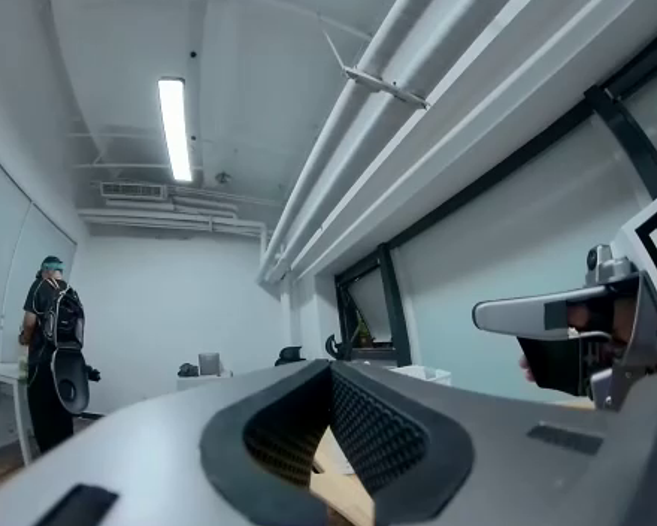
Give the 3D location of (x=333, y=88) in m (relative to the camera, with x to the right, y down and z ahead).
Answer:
(0.051, -1.708, 1.856)

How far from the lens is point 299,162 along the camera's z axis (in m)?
2.78

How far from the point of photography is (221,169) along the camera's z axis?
2.71 metres

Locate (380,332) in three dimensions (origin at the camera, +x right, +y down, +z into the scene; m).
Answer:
(0.564, 0.767, 2.387)

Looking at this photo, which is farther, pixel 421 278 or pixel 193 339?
pixel 193 339

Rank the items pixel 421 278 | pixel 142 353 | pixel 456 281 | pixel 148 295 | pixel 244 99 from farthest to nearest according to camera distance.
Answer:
pixel 148 295, pixel 142 353, pixel 244 99, pixel 421 278, pixel 456 281

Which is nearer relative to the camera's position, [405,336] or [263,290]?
[405,336]

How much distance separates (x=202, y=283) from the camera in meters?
3.01

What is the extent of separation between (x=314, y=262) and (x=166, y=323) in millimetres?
2183

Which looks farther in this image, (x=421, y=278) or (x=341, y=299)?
(x=341, y=299)

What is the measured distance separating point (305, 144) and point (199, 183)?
65.41 inches

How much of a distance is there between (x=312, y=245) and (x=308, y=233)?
0.33 meters

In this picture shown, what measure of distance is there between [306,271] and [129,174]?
2.91 metres

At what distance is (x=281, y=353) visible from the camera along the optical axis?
2.54 metres

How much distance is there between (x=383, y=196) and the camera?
1.46 meters

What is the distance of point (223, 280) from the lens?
315.3cm

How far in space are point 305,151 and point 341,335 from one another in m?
2.27

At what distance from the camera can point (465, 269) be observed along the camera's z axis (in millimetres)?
1255

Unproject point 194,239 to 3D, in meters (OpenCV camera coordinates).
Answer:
(-2.062, -0.344, 3.157)

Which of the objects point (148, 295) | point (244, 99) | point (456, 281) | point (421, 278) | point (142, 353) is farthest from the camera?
point (148, 295)

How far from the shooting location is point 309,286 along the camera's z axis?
2741 mm

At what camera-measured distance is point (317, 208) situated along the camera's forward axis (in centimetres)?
162.3

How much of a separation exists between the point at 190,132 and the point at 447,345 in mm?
3269
